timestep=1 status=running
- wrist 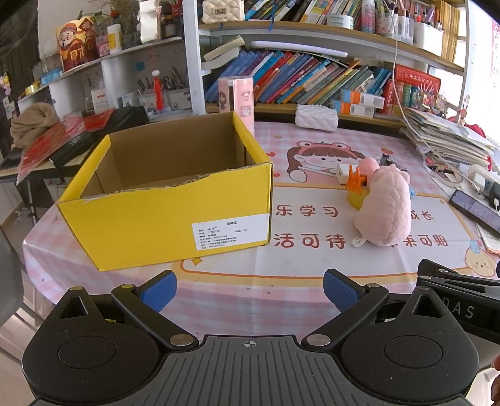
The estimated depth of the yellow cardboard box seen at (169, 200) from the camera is 22.1 centimeters.
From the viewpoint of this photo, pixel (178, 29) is 58.4 centimeters away.
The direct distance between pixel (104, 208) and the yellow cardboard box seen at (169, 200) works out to 7.3 centimeters.
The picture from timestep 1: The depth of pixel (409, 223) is 25.6 centimeters.
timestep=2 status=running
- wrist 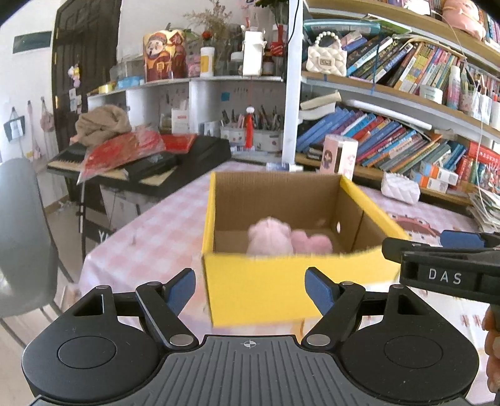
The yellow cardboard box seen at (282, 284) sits 23.4 centimeters from the camera.
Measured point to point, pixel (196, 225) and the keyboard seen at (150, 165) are 29.2 centimeters apart.
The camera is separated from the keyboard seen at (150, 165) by 61.0 centimeters.
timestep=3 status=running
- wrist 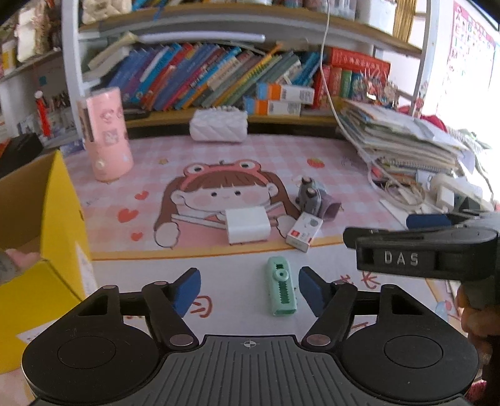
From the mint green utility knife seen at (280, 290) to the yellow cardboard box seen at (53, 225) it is 22.1 centimeters.
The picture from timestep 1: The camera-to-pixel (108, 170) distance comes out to 33.5 centimeters.
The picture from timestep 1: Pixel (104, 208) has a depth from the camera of 20.9 centimeters.
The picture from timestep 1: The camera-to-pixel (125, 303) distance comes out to 7.7 centimeters.
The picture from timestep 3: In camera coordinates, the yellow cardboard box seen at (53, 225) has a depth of 14.5 centimeters.
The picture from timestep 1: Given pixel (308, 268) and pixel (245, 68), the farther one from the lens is pixel (245, 68).
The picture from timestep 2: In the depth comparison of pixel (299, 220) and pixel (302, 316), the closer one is pixel (302, 316).
